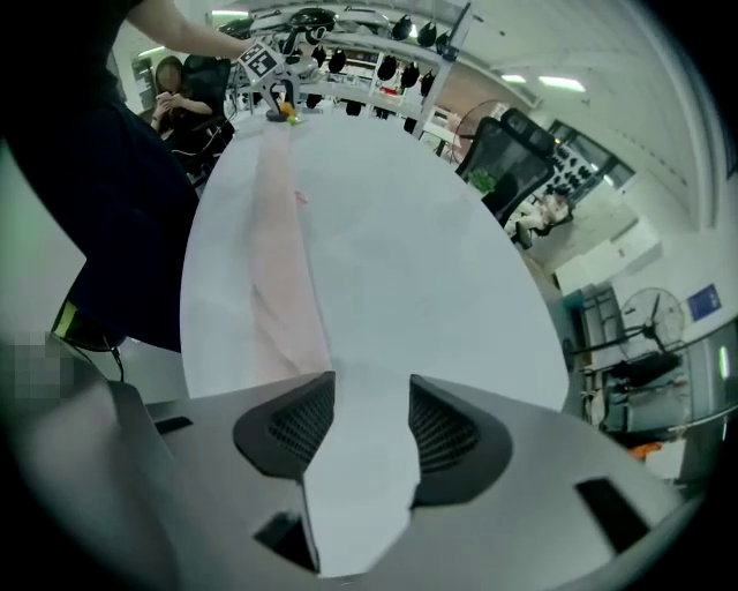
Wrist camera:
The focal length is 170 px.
depth to the spot at (525, 350) (millimetres) = 257
the spot at (378, 298) camera distance (millimetres) = 231
the spot at (439, 257) or the spot at (349, 416) farther away = spot at (439, 257)
depth of the spot at (276, 229) (millimetres) = 240
nearest to cam (the spot at (389, 286)|the spot at (354, 189)) = spot at (389, 286)
